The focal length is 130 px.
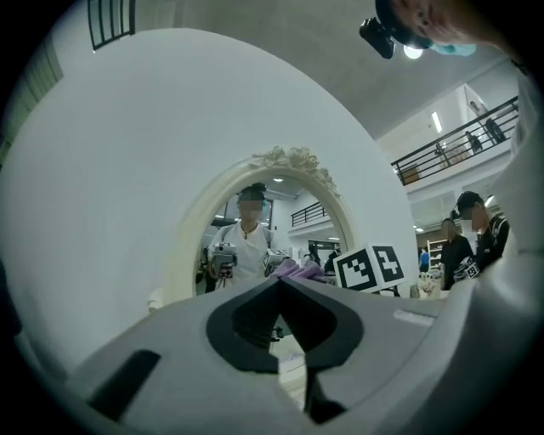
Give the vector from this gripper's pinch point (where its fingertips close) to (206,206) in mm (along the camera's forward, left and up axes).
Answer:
(124, 142, 72)

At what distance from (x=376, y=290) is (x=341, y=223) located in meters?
0.322

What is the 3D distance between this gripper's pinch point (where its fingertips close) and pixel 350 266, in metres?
0.114

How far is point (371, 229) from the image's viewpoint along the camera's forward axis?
487 millimetres

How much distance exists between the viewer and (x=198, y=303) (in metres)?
0.062

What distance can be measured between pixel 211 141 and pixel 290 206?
734.1 cm

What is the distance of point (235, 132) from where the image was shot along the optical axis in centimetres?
31.3

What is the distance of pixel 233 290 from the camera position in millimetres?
82

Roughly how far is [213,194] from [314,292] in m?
0.244

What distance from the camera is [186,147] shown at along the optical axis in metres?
0.248

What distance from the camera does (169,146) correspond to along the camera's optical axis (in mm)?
231

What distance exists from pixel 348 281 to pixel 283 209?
23.601 ft

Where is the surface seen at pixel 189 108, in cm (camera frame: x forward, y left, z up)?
(27.2, 25.4, 32.0)

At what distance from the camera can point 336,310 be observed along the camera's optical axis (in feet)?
0.180

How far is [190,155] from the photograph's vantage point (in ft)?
0.815

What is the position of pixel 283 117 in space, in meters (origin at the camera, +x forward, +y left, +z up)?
(0.424, -0.031, 0.378)

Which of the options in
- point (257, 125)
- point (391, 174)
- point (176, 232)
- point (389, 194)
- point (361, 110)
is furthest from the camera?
point (361, 110)

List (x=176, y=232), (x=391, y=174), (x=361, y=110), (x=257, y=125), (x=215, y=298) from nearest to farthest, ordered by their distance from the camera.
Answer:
1. (x=215, y=298)
2. (x=176, y=232)
3. (x=257, y=125)
4. (x=391, y=174)
5. (x=361, y=110)

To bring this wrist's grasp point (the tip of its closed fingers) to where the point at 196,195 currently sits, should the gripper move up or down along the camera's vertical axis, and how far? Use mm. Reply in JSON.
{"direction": "up", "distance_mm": 93}

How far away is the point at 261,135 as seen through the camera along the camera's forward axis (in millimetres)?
347

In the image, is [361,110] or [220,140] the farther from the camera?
[361,110]

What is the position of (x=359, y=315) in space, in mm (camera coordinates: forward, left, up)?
(47, -42, -50)

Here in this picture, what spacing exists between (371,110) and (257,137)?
16.520 feet

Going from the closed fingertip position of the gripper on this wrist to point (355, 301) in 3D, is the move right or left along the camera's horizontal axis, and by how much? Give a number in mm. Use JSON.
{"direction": "right", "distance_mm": 39}

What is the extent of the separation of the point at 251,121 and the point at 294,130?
16.9 centimetres

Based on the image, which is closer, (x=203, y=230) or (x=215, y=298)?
(x=215, y=298)

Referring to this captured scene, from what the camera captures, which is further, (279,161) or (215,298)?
(279,161)
